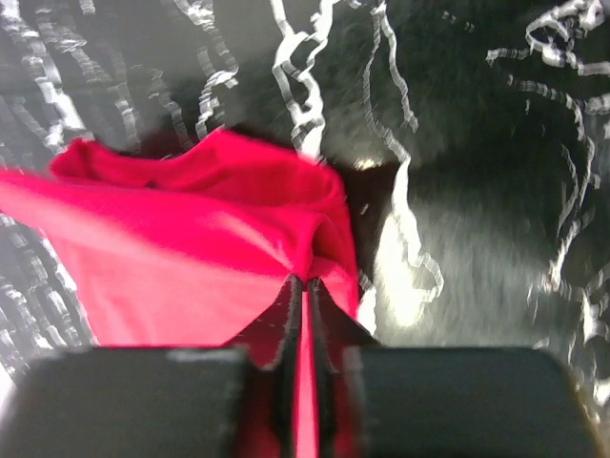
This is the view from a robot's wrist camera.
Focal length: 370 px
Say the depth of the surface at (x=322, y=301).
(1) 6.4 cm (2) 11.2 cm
2

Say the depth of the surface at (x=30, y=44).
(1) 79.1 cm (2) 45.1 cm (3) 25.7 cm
3

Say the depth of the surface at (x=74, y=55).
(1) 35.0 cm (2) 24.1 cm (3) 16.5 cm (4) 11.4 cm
2

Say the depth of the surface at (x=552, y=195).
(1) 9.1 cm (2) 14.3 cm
2

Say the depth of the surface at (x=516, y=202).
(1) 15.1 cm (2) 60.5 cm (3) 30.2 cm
1

